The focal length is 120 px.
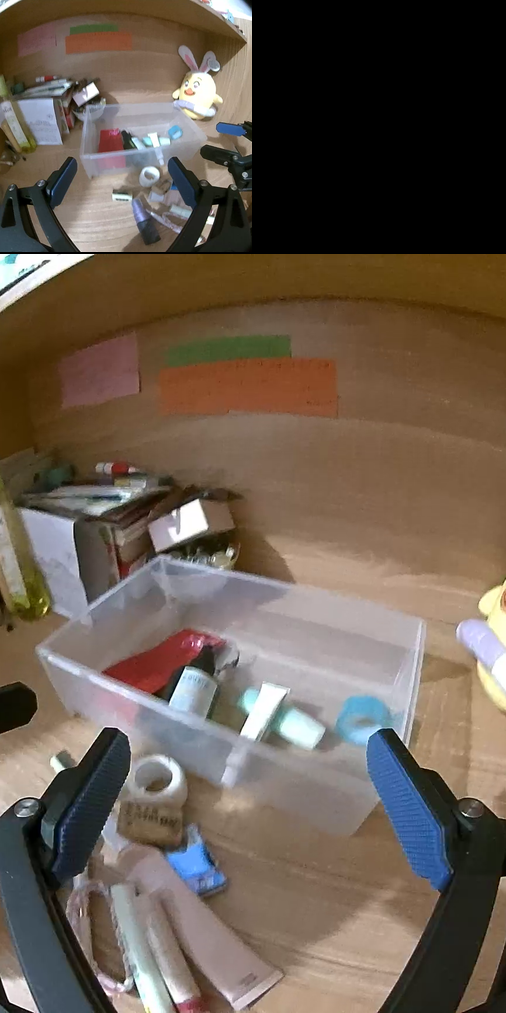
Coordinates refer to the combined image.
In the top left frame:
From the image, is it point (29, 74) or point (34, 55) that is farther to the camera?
point (29, 74)

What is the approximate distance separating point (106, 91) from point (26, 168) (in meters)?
0.343

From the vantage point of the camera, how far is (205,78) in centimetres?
31.7

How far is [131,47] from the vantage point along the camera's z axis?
1.053ft

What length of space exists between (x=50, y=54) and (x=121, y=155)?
1.171 feet

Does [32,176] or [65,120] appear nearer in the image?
[32,176]

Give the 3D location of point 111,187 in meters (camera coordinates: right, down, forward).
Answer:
(-0.027, 0.118, 0.208)

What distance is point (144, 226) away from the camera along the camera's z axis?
0.132 meters

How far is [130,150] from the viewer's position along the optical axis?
18.8 cm

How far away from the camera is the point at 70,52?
283 millimetres

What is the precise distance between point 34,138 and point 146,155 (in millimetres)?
300

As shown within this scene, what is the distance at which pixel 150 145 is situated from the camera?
286mm

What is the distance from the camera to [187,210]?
15.1 cm

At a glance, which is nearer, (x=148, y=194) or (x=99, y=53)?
(x=148, y=194)

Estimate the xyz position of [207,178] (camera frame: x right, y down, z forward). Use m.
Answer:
(0.193, 0.124, 0.213)

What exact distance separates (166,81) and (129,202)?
0.420 metres

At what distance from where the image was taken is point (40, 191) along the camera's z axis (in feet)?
0.181
